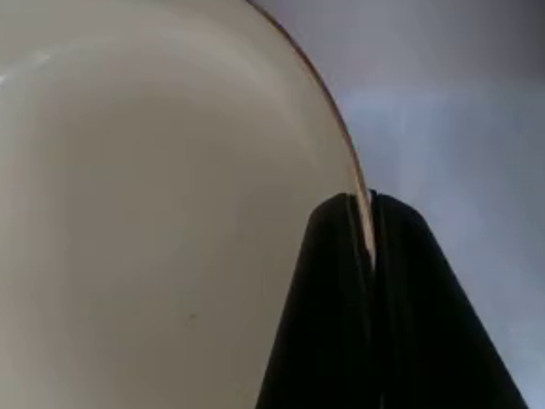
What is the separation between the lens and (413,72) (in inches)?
22.04

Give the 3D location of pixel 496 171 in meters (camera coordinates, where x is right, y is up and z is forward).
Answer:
(0.245, 0.036, 0.661)

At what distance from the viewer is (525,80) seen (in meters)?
0.544

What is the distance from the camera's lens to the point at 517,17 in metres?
0.541

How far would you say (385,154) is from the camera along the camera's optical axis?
2.233 ft

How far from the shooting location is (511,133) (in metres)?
0.659

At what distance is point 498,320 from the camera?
65.6 centimetres

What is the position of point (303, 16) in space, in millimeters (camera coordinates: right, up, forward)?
(30, 173, 576)

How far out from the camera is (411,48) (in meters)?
0.559

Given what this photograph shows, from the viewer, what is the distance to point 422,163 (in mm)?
674

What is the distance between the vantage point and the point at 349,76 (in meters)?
0.574
